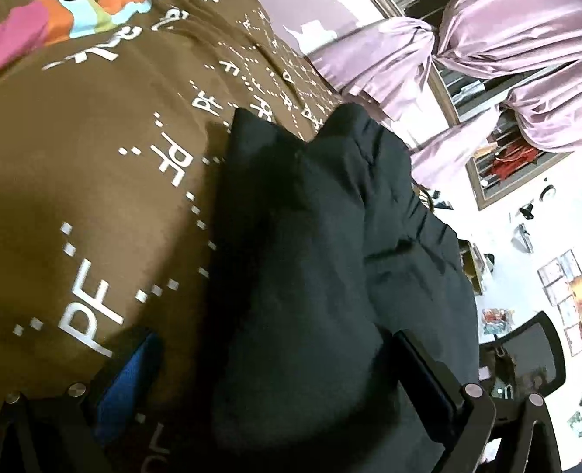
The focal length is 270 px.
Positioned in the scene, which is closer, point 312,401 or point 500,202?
point 312,401

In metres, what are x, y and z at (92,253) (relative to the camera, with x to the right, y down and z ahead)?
(-0.089, 0.006, 0.097)

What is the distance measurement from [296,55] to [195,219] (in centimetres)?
98.7

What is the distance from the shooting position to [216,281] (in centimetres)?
13.5

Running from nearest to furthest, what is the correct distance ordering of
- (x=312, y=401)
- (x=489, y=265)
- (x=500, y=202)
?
(x=312, y=401)
(x=500, y=202)
(x=489, y=265)

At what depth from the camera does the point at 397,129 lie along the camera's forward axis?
125.4 cm

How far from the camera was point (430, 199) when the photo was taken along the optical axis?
1.351 meters

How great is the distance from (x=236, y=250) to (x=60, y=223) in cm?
9.1

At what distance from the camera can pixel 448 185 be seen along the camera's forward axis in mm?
1538

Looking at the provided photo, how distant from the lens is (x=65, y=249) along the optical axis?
8.6 centimetres

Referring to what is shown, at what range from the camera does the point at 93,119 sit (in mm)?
125

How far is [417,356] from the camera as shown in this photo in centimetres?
8.8

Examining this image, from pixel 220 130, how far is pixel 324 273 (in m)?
0.165

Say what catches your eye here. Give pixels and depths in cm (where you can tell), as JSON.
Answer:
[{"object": "dark garment", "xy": [315, 266]}, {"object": "bed cover", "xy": [53, 170], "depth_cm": 9.4}, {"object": "pink curtains", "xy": [512, 47]}]

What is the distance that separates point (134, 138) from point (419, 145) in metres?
1.511

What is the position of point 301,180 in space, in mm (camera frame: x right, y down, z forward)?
(5, -26, 124)

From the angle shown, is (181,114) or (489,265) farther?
(489,265)

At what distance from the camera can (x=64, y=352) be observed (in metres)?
0.069
